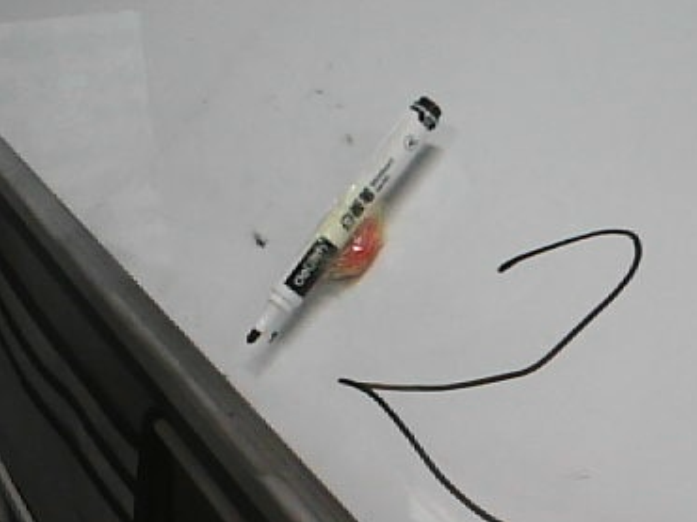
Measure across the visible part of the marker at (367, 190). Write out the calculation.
Physical span: about 13.4 cm
Opposite edges: (250, 341), (434, 105)
Span in pixels = sqrt((434 - 250)^2 + (341 - 105)^2) = 299 px
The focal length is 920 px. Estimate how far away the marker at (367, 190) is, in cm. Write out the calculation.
Distance from the camera = focal length * physical span / span in pixels = 920 * 13.4 / 299 = 41.2 cm
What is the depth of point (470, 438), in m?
0.35
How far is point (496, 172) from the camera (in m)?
0.41
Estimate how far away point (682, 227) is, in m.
0.35
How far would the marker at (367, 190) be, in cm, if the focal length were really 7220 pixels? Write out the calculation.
Distance from the camera = focal length * physical span / span in pixels = 7220 * 13.4 / 299 = 323.6 cm
